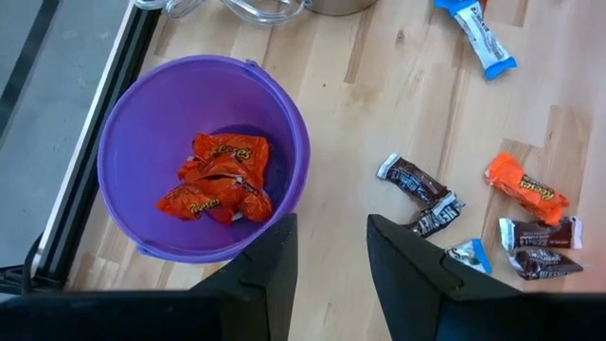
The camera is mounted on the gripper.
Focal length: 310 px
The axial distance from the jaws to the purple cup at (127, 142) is 5.1 in.
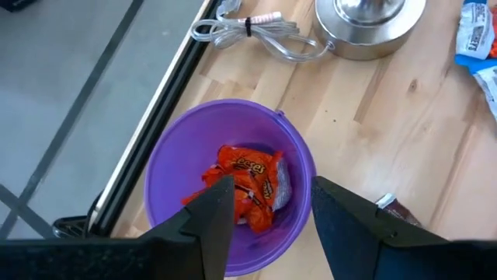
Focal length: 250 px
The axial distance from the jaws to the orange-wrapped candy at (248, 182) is 6.3 in.
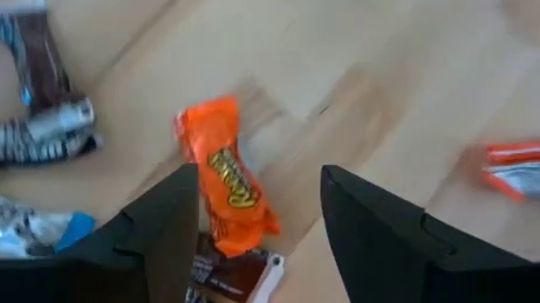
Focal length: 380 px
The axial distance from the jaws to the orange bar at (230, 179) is 2.7 in.
